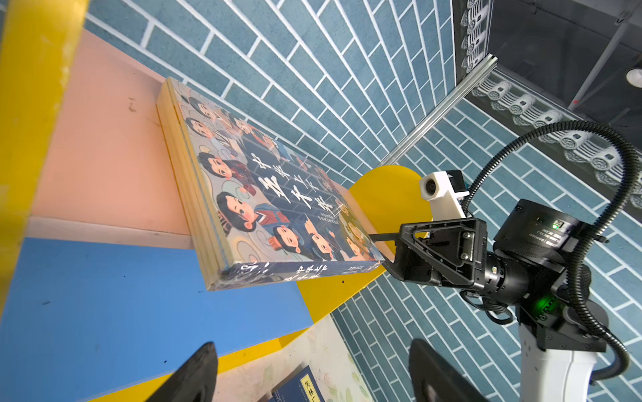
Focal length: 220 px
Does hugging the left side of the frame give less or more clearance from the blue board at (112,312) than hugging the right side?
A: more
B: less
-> B
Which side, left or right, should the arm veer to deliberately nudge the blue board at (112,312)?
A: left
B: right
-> A
